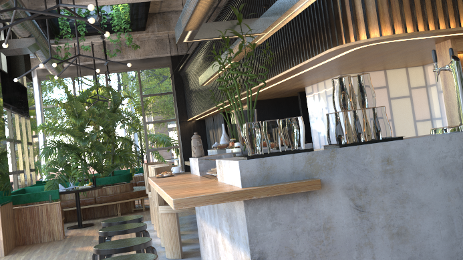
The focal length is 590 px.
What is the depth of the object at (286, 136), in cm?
357.8
